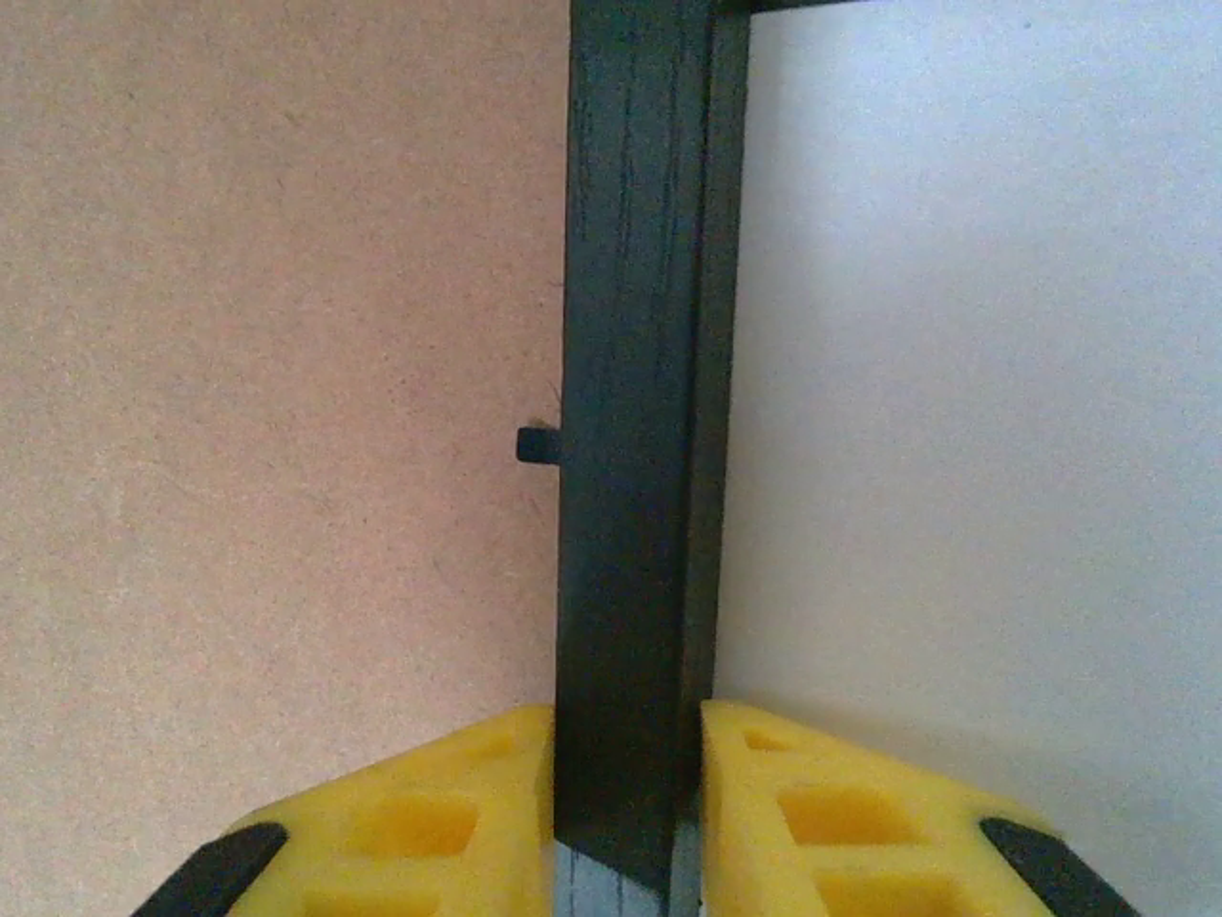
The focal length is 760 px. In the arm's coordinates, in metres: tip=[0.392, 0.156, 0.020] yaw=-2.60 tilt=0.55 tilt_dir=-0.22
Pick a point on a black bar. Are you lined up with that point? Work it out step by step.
Black bar: at (655, 65)
Going straight down, the gripper lands at: (627, 745)
Gap right in the image ≈ 0.009 m
Gap up in the image ≈ 0.075 m
Image right, in the arm's axes = (cos(yaw), sin(yaw)) = (cos(-2.60), sin(-2.60)) = (-0.857, -0.516)
Image up, in the arm's axes = (-sin(yaw), cos(yaw)) = (0.516, -0.857)
Move = gap right × image right + gap up × image up = 0.009 × (-0.857, -0.516) + 0.075 × (0.516, -0.857) = (0.031, -0.069) m
Goal = tip + move = (0.392, 0.156) + (0.031, -0.069) = (0.423, 0.087) m
Length of the move = √(0.031² + (-0.069)²) = 0.076 m
Lined up (within 0.02 m)? 0.076 ≥ 0.02, so no
